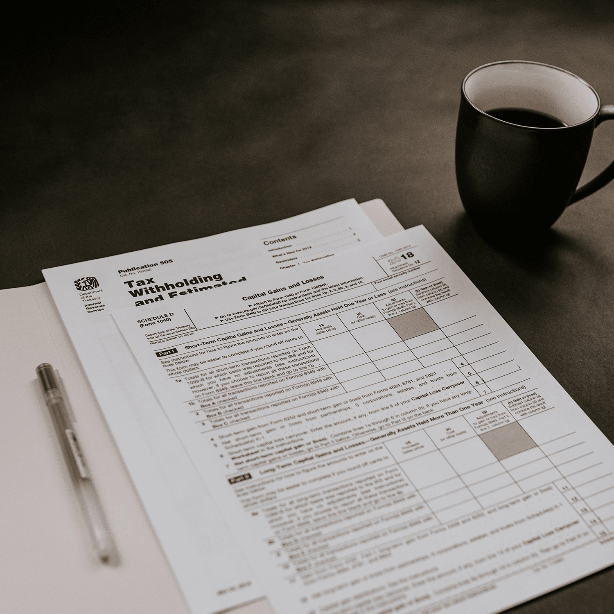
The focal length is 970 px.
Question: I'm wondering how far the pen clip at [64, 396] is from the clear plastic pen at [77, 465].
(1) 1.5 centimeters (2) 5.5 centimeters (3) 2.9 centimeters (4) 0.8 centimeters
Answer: (2)

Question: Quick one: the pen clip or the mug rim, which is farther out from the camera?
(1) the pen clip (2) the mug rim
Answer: (2)

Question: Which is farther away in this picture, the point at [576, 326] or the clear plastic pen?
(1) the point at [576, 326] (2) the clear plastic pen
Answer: (1)

